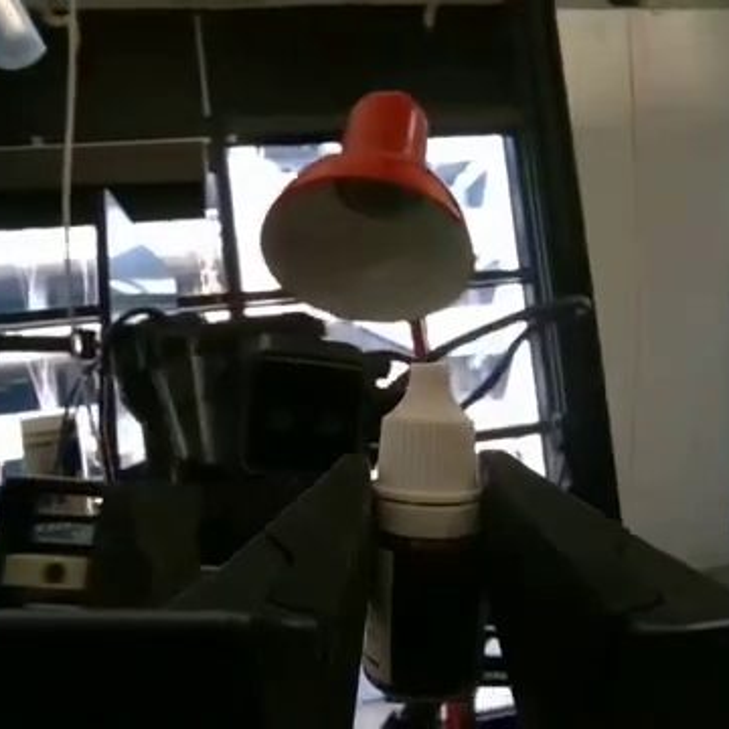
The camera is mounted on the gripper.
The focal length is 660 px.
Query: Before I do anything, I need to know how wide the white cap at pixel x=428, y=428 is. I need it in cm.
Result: Somewhere near 1.3 cm.
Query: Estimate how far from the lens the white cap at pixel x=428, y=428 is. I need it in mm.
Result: It's 93 mm away.
